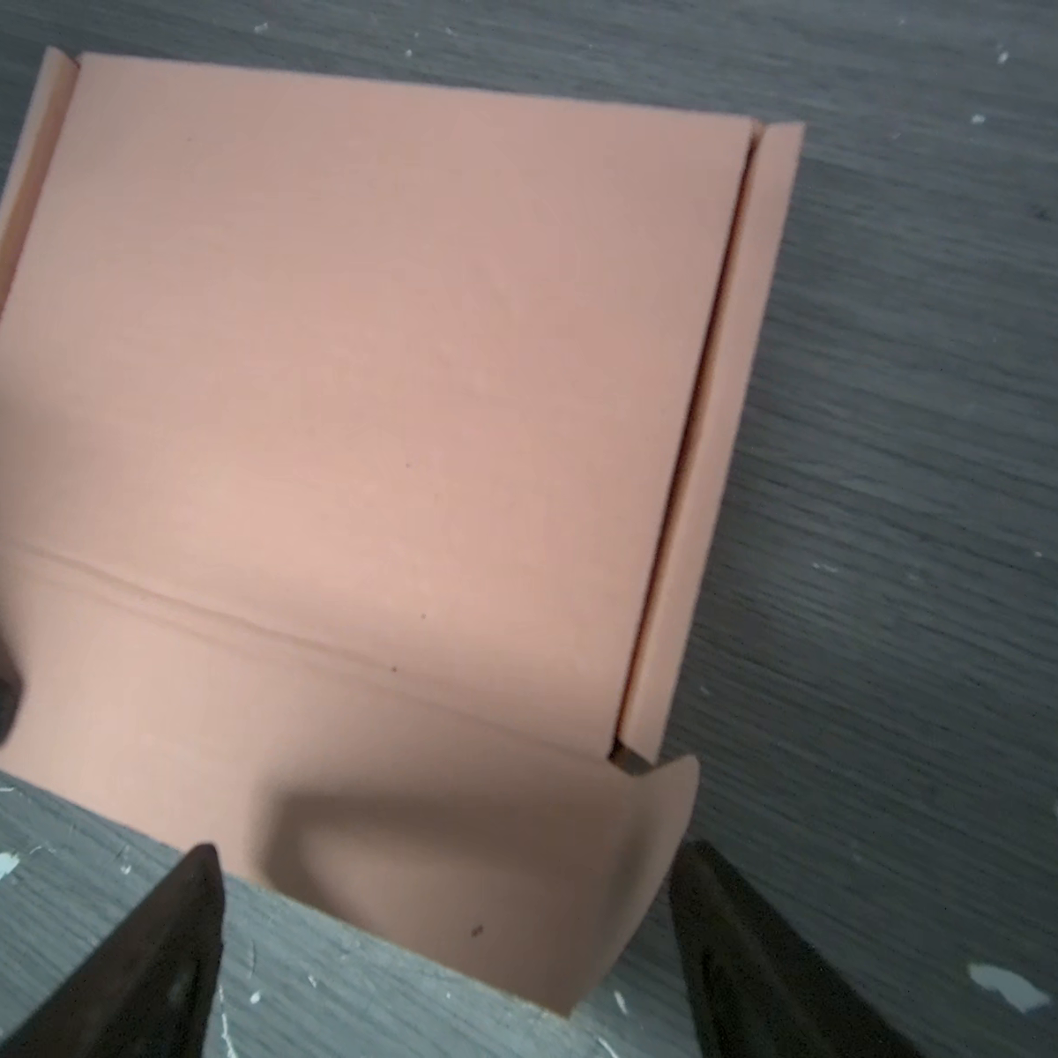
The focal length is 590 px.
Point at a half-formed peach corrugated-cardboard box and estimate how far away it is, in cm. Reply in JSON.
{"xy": [323, 475], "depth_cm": 10.7}
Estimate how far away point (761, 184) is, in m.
0.098
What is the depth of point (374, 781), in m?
0.099
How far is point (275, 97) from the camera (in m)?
0.119
